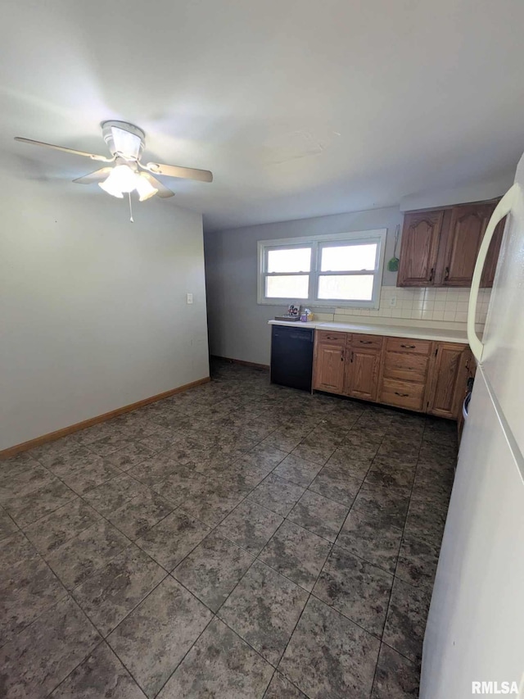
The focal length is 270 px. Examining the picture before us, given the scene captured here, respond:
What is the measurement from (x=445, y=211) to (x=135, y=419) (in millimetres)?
3870

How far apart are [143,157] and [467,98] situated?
218cm

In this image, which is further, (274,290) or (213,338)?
(213,338)

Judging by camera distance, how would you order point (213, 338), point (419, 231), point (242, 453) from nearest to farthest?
point (242, 453), point (419, 231), point (213, 338)

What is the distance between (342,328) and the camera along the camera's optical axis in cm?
325

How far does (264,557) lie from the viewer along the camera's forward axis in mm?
1466

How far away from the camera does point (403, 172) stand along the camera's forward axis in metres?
2.34

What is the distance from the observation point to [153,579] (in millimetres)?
1352

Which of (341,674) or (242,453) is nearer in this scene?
(341,674)

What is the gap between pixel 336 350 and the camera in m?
3.35

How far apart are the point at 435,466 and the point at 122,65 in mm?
3202

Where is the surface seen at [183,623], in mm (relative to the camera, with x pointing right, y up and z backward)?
(-338, -1180, -1179)

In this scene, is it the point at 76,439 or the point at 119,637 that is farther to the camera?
the point at 76,439

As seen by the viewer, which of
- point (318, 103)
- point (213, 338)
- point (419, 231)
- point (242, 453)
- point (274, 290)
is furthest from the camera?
point (213, 338)

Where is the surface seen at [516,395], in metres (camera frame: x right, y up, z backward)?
(0.40, -0.07, -0.42)

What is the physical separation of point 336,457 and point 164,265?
2.83 metres

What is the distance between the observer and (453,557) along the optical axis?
2.41 feet

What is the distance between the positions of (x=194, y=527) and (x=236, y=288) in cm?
382

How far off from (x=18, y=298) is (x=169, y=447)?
1.75m

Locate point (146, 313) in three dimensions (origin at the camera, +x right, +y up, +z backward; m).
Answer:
(-1.35, 0.42, -3.20)

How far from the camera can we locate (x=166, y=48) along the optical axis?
1197 millimetres

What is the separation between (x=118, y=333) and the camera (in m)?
2.95

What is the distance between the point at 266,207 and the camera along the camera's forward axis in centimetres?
342
